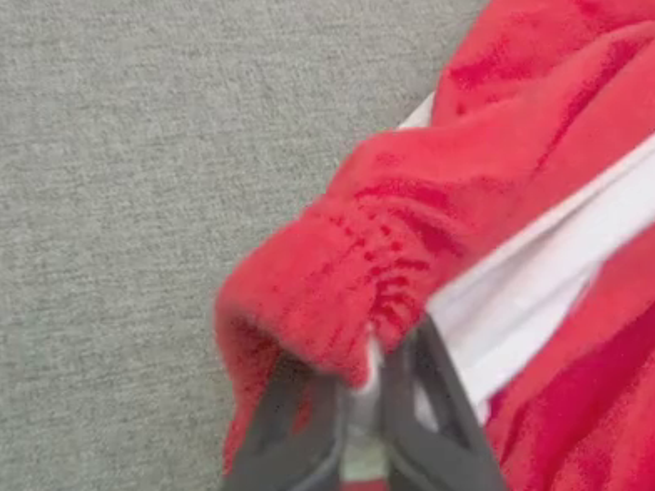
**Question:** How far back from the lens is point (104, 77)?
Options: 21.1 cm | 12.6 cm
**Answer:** 21.1 cm

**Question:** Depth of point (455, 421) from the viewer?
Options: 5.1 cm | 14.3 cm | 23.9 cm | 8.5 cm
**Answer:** 8.5 cm

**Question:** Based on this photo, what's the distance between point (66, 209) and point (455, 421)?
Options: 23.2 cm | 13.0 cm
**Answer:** 13.0 cm

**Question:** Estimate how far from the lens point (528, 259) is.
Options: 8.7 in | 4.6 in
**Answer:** 4.6 in

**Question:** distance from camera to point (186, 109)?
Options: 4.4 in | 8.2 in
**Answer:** 8.2 in

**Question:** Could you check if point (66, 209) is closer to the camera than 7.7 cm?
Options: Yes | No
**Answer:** No

